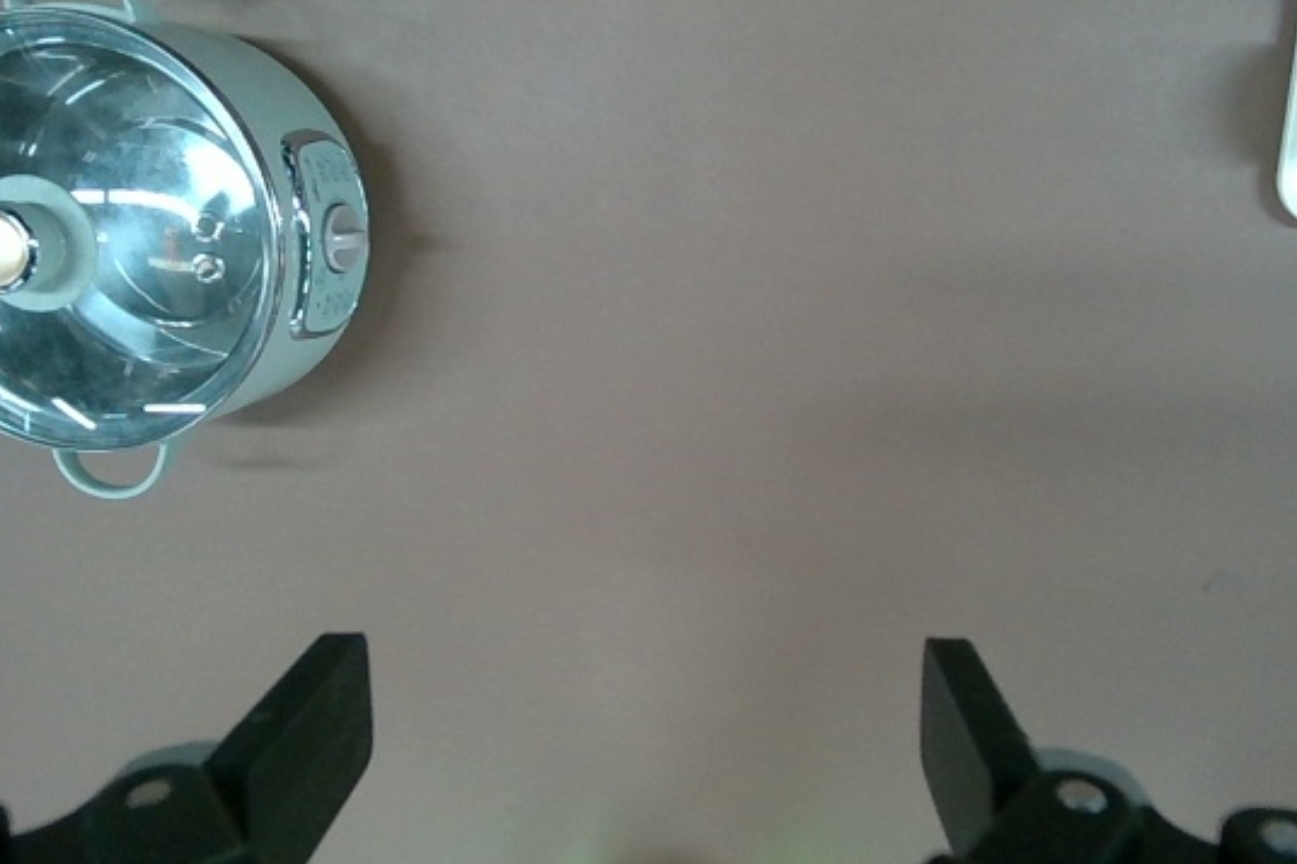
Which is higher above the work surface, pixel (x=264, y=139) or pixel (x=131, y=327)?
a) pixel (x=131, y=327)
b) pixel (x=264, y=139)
b
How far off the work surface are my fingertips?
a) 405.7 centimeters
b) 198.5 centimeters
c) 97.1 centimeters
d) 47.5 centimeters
d
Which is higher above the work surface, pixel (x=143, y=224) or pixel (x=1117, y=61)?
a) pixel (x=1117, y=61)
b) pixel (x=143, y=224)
b
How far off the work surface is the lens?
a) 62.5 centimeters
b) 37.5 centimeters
a
